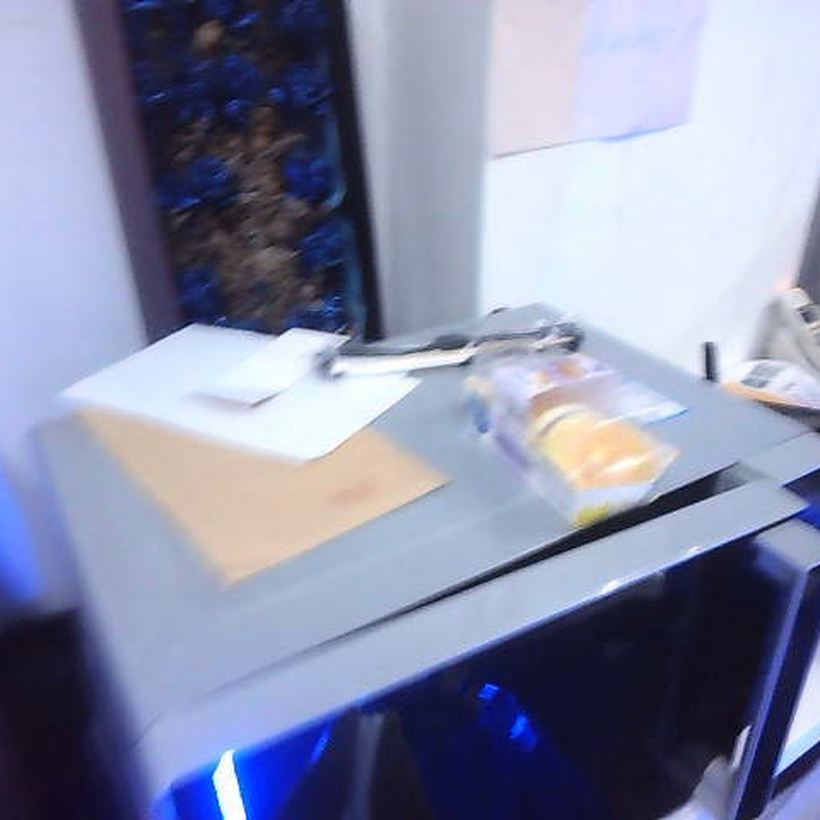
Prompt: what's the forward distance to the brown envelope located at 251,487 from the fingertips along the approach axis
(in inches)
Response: Around 12.2 inches to go.

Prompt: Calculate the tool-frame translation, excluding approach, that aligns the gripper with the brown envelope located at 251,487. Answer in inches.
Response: The alignment correction needed for the brown envelope located at 251,487 in gripper coordinates is 4.2 inches left and 7.1 inches down.

